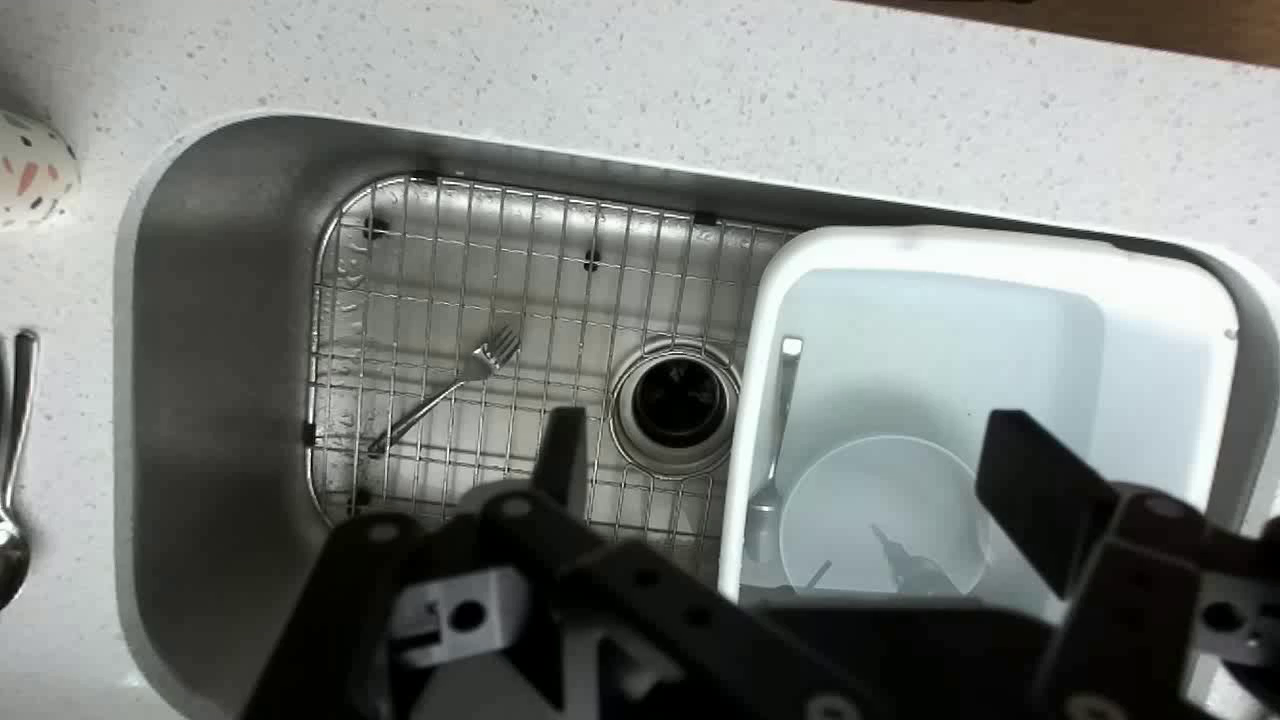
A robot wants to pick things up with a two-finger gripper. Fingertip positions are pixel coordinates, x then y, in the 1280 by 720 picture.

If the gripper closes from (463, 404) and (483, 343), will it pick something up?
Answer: No

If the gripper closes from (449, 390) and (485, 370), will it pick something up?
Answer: No

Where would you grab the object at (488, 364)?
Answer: [[448, 351], [498, 396]]

